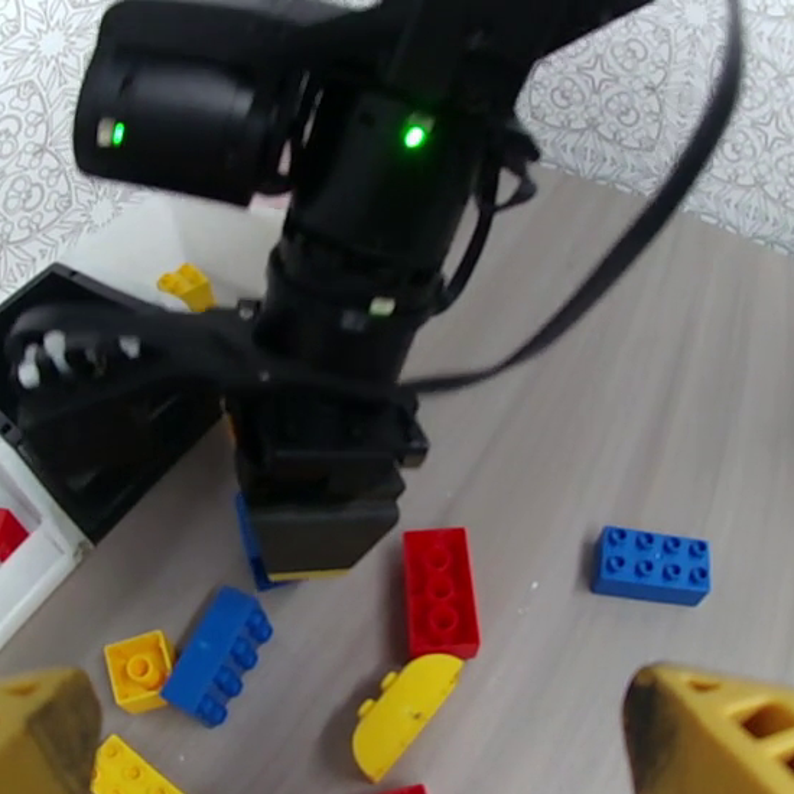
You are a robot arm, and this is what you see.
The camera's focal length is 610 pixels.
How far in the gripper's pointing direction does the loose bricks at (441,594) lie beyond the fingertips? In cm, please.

14.9 centimeters

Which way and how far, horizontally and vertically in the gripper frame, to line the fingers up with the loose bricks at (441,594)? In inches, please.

1.6 inches to the right, then 4.6 inches down

